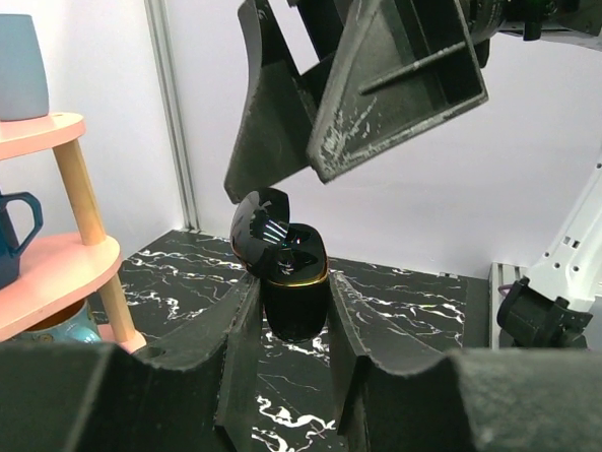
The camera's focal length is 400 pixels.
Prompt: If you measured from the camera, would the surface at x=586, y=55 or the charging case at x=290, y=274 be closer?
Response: the charging case at x=290, y=274

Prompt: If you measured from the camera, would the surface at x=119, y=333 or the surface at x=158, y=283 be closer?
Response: the surface at x=119, y=333

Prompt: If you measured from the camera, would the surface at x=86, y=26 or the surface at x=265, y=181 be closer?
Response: the surface at x=265, y=181

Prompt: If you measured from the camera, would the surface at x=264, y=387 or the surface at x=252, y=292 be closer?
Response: the surface at x=252, y=292

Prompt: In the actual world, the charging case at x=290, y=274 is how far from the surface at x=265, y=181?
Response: around 96 mm

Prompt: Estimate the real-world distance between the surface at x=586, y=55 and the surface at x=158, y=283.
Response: around 835 mm

